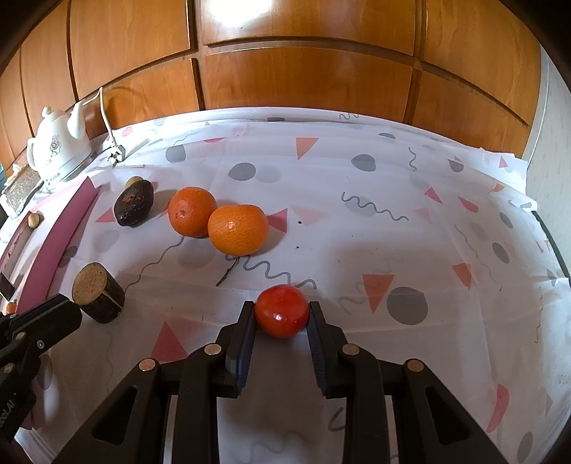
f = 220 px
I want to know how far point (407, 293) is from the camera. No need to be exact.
roughly 13 centimetres
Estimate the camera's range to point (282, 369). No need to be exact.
roughly 10 centimetres
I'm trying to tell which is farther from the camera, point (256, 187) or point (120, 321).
point (256, 187)
